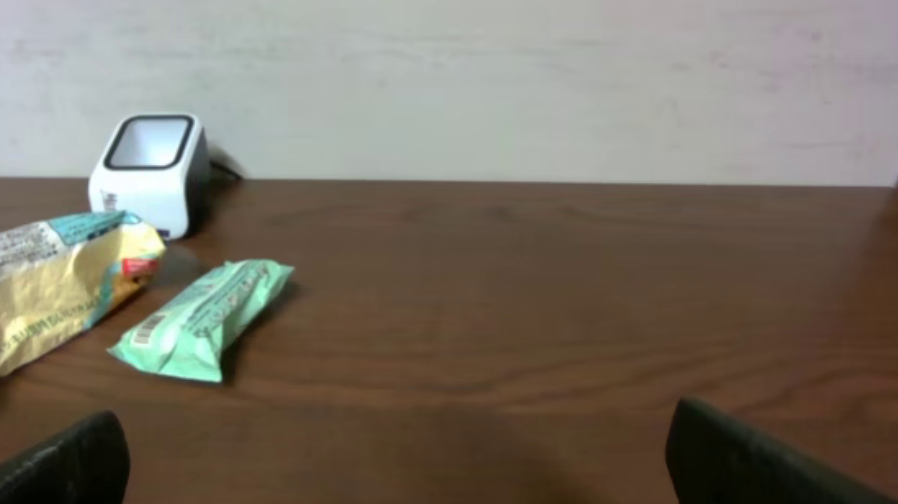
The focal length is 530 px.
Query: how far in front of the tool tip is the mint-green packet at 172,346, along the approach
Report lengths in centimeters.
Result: 20.4 cm
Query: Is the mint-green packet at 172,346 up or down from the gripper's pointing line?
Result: down
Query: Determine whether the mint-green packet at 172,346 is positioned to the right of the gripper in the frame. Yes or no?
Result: no
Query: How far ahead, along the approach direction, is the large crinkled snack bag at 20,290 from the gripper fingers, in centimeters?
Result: 23.2 cm
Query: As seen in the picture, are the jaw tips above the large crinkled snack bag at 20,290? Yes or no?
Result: no
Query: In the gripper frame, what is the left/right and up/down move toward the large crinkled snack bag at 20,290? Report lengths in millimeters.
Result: left 241 mm and down 88 mm
